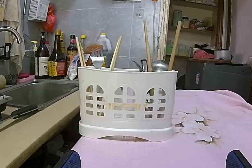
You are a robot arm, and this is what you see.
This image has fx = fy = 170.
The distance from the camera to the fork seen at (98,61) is 0.331m.
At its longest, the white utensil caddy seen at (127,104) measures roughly 0.174m.
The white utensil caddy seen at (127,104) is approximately 0.119m in width.
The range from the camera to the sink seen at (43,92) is 0.748m.
